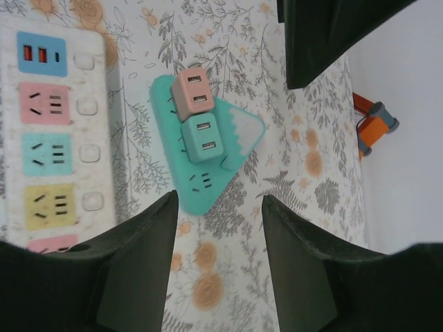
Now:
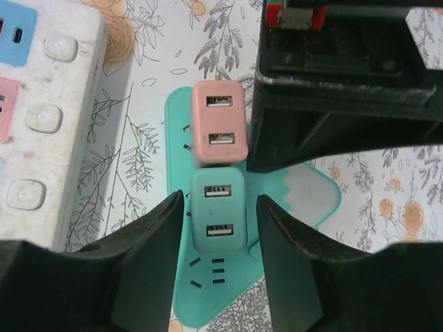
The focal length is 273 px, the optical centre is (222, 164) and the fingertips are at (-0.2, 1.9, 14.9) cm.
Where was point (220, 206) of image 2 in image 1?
[206, 133]
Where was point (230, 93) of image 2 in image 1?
[199, 73]
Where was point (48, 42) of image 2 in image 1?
[77, 59]
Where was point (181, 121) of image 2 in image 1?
[164, 96]
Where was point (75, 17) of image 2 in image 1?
[88, 40]
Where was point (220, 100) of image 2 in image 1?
[194, 78]
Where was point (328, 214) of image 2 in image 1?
[260, 138]
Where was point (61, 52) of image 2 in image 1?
[85, 64]
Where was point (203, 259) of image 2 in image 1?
[197, 175]
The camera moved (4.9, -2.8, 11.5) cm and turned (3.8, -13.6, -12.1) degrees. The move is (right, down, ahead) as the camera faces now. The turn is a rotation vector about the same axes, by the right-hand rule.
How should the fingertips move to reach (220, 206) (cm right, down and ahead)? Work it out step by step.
Same point in image 1: (206, 133)
Lens distortion: small
Corrected for the turn = (206, 133) rotated by (-3.8, 13.6, 12.1) degrees = (276, 155)
Shift in x = 276 - 220 = 56 px
Pixels from centre = 276 - 222 = 54 px
Depth = (focal length × move right - pixels from centre × move ahead) / shift = (273 × 4.9 - 54 × 11.5) / 56 = (1337.7 - 621) / 56 = 716.7 / 56 = 12.8 cm
Right of the camera = (x - centre x) × depth / focal length = (220 - 222) × 12.8 / 273 = -0.1 cm
Down from the camera = (y - centre y) × depth / focal length = (206 - 164) × 12.8 / 273 = 2.0 cm
From the fingertips = (right, down, depth) - fingertips = (-0.1, 2.0, 12.8) - (-0.2, 1.9, 14.9) = (0.1, 0.1, -2.1) cm
Between the fingers? maybe
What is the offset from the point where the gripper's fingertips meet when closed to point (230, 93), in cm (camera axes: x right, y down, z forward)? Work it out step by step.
Same point in image 1: (199, 73)
Lens distortion: small
Corrected for the turn = (199, 73) rotated by (-3.8, 13.6, 12.1) degrees = (281, 95)
Shift in x = 281 - 230 = 51 px
Pixels from centre = 281 - 222 = 59 px
Depth = (focal length × move right - pixels from centre × move ahead) / shift = (273 × 4.9 - 59 × 11.5) / 51 = (1337.7 - 678.5) / 51 = 659.2 / 51 = 12.9 cm
Right of the camera = (x - centre x) × depth / focal length = (230 - 222) × 12.9 / 273 = 0.4 cm
Down from the camera = (y - centre y) × depth / focal length = (93 - 164) × 12.9 / 273 = -3.4 cm
From the fingertips = (right, down, depth) - fingertips = (0.4, -3.4, 12.9) - (-0.2, 1.9, 14.9) = (0.6, -5.3, -2.0) cm
Between the fingers? no
